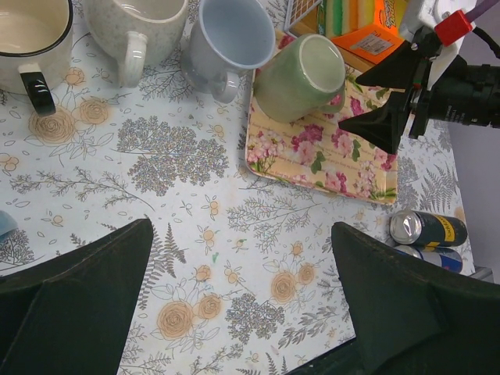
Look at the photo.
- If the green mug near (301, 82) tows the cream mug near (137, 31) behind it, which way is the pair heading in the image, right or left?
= right
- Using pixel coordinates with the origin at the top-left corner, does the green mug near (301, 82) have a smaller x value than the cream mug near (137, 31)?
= no
